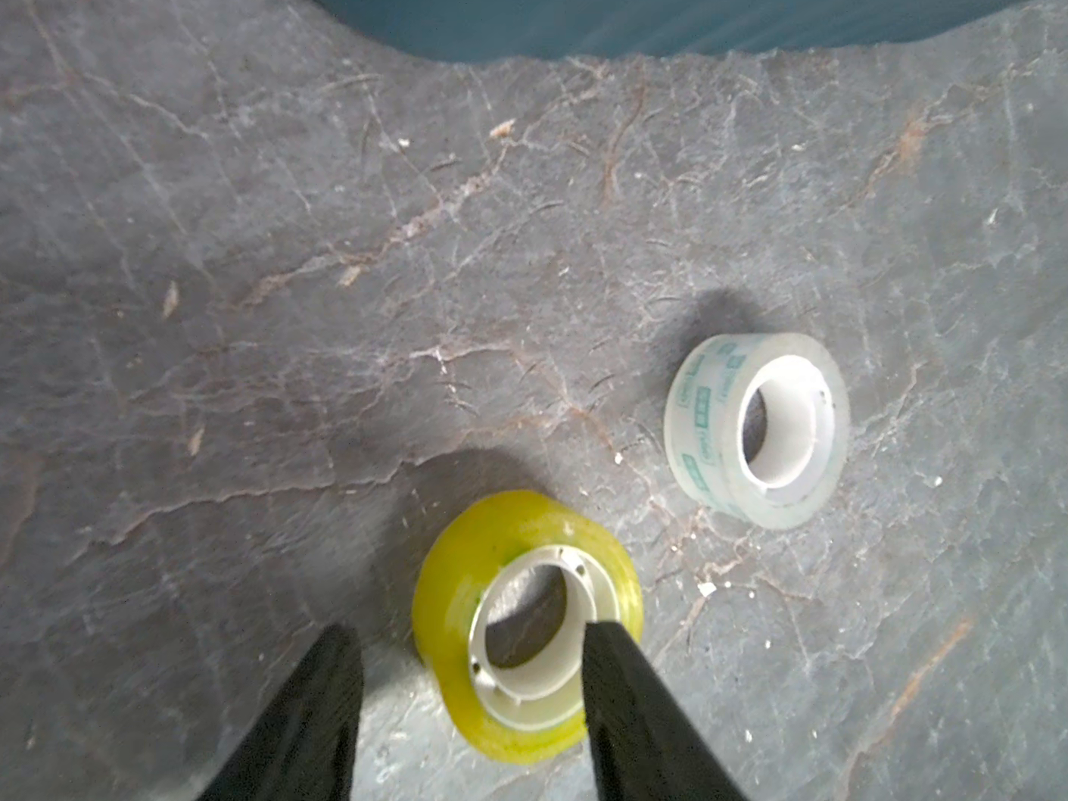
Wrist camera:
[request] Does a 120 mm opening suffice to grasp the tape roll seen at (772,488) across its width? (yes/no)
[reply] yes
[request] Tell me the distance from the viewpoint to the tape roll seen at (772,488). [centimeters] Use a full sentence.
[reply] In camera coordinates, the tape roll seen at (772,488) has a depth of 13.1 cm.
